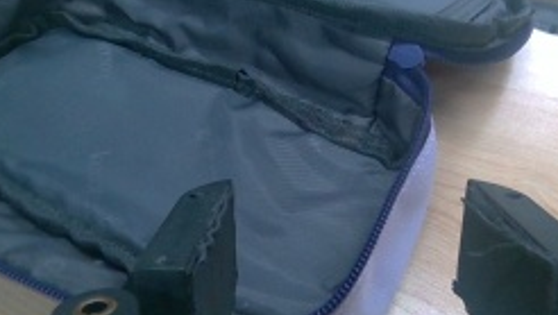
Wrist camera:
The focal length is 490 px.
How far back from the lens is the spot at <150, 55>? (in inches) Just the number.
9.3

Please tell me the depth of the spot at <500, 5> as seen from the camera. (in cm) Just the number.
20.1

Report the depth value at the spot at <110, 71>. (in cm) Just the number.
23.4

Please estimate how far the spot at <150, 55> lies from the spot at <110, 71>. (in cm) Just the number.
2.0

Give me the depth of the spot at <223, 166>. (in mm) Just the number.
199

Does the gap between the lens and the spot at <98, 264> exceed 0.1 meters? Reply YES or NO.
YES

